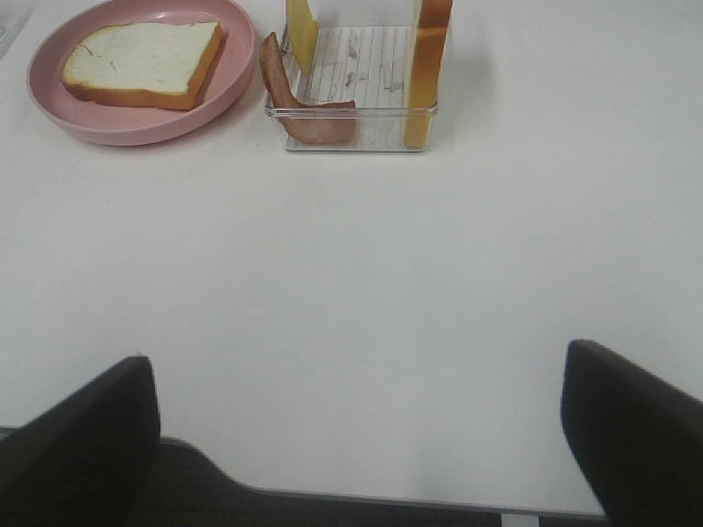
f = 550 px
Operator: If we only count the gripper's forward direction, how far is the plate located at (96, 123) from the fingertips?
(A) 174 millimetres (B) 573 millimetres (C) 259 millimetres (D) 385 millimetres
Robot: (D)
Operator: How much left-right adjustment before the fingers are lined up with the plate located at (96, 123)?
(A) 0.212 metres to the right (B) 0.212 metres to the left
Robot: (B)
